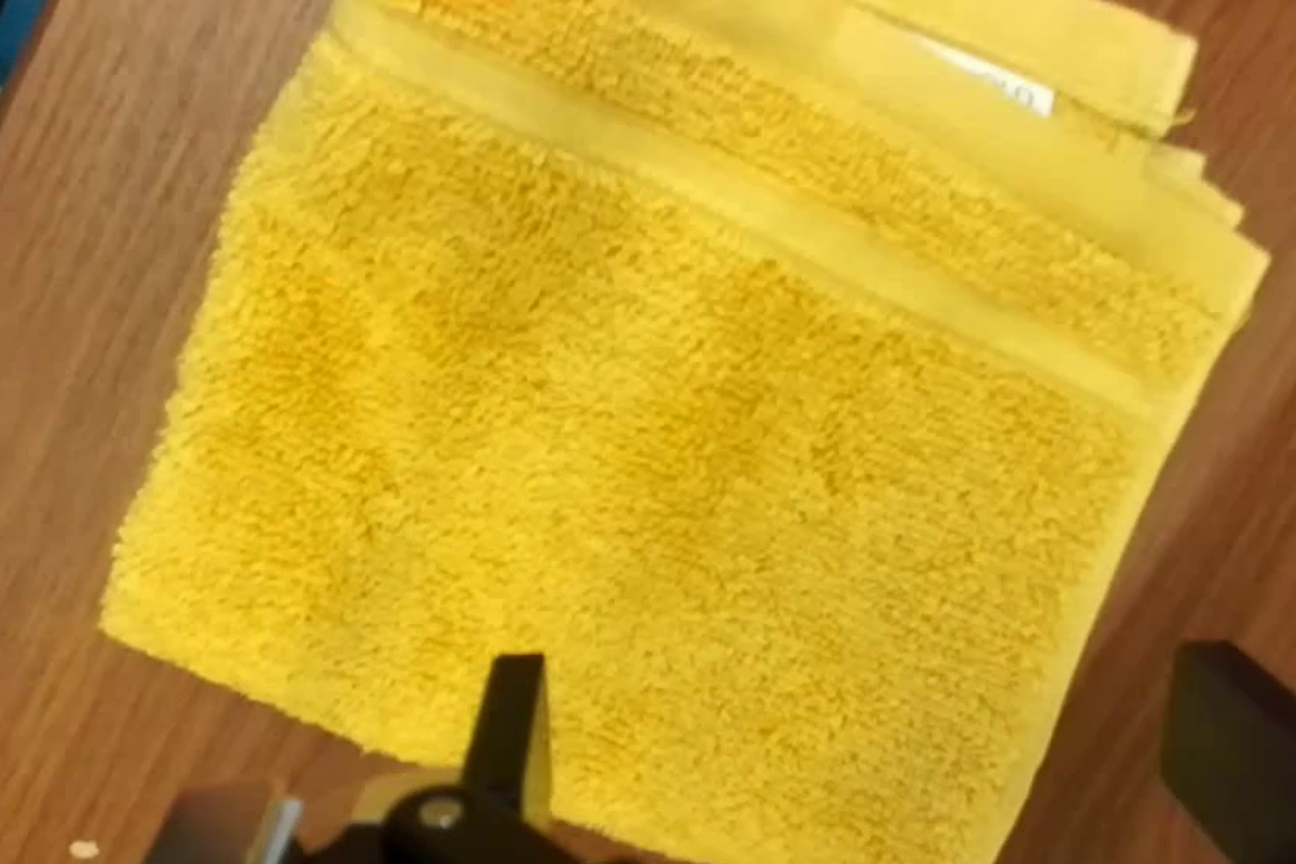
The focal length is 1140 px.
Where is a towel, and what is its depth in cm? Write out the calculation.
Location: (666, 453)
Edge pixels: (227, 193), (1137, 519)
Size in pixels = sqrt((1137 - 227)^2 + (519 - 193)^2) = 967 px
Physical size ≈ 18.9 cm
Distance from the camera = focal length * physical size / size in pixels = 1140 * 18.9 / 967 = 22.3 cm
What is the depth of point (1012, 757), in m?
0.247
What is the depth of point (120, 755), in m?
0.238
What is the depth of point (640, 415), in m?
0.224
